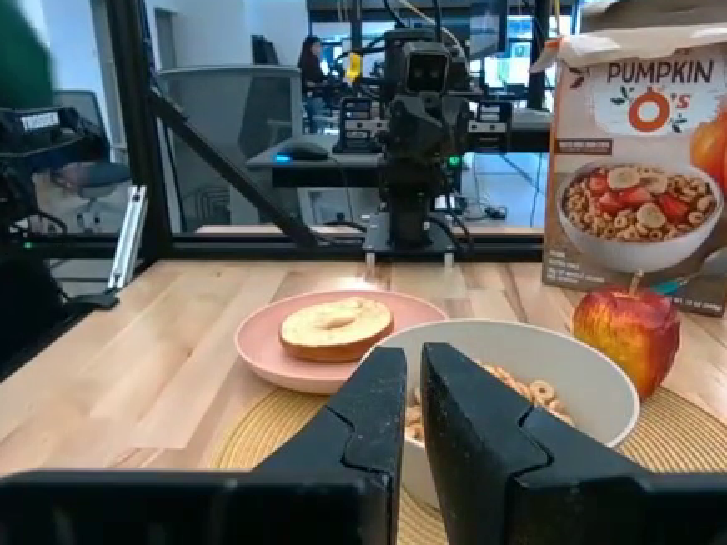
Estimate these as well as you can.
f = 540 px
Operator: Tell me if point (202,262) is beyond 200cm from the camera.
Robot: No.
